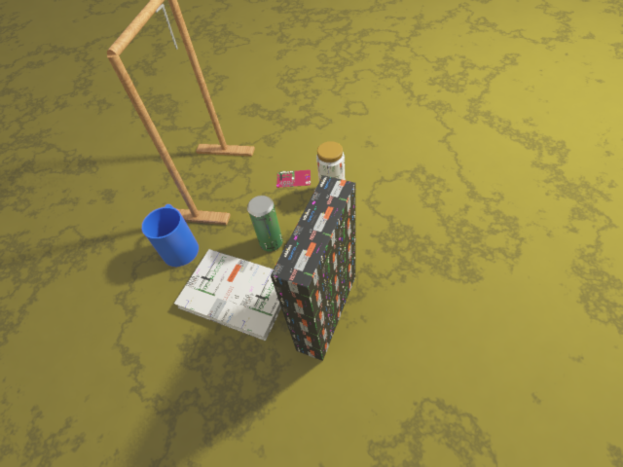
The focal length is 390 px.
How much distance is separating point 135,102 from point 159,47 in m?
0.95

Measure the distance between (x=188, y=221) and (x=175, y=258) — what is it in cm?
12.7

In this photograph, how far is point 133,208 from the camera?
0.98m

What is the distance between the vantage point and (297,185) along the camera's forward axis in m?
0.98

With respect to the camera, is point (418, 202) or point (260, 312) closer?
point (260, 312)

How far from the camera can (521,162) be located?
95.7 centimetres

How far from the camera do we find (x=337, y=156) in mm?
831

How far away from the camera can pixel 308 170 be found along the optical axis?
100.7 cm

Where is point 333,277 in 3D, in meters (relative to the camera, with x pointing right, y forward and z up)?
(0.034, 0.614, -0.069)

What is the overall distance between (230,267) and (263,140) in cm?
42.4

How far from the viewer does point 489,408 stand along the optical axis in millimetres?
646

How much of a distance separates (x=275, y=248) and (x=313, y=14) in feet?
3.56

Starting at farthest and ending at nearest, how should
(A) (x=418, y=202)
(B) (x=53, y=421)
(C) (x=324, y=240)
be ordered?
(A) (x=418, y=202) → (B) (x=53, y=421) → (C) (x=324, y=240)

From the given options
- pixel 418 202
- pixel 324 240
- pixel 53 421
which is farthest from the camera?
pixel 418 202

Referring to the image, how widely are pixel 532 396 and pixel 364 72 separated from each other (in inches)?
39.34

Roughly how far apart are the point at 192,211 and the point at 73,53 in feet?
3.48

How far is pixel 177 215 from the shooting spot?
0.84 meters

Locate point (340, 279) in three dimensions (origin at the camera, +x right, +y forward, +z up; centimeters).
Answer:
(4.9, 66.9, -7.9)

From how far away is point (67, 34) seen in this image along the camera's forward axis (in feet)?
5.21

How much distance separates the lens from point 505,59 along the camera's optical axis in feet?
3.98

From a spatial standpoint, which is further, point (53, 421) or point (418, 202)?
point (418, 202)

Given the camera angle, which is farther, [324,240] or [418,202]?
[418,202]

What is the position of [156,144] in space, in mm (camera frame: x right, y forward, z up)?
(-297, 752, 170)
